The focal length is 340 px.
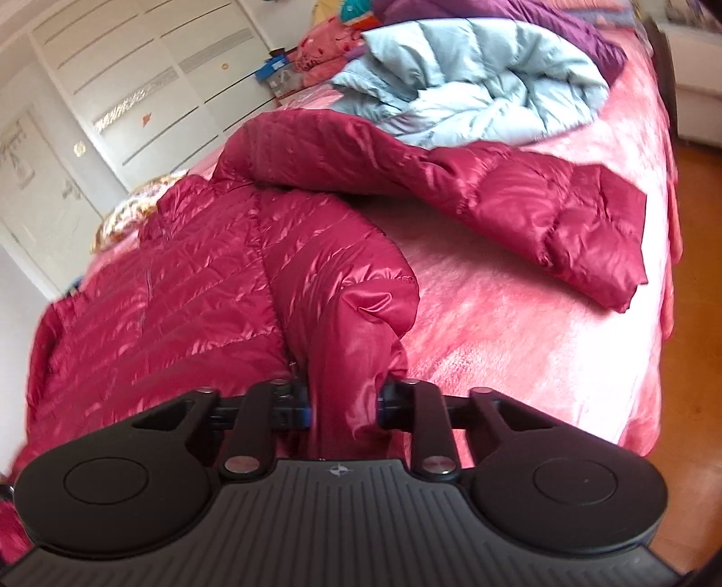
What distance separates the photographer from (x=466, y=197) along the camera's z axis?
0.171 metres

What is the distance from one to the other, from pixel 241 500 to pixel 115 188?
8.550 ft

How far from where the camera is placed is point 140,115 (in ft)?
5.862

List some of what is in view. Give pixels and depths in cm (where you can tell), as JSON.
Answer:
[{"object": "pink cover", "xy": [518, 342]}, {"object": "white wardrobe", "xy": [113, 90], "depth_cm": 157.3}, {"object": "pale blue puffer jacket", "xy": [474, 86]}, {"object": "purple garment", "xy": [541, 17]}]

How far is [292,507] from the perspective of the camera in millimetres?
48

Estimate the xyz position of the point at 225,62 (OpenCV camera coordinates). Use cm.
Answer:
(-101.6, -182.1, 202.2)

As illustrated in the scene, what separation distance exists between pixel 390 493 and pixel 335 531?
0.043 ft

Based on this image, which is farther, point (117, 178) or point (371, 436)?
point (117, 178)

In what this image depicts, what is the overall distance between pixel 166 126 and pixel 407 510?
2667mm

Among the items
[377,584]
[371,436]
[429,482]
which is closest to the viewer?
[377,584]

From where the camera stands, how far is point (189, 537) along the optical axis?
3.7cm

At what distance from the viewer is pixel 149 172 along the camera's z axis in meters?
1.990

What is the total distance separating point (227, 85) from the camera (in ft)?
6.931

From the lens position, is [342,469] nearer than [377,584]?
No

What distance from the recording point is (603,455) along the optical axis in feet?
0.165

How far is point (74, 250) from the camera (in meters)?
2.095

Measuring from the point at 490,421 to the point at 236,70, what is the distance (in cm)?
288.8

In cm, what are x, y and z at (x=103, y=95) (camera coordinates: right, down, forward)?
(-177.3, -140.6, 154.1)
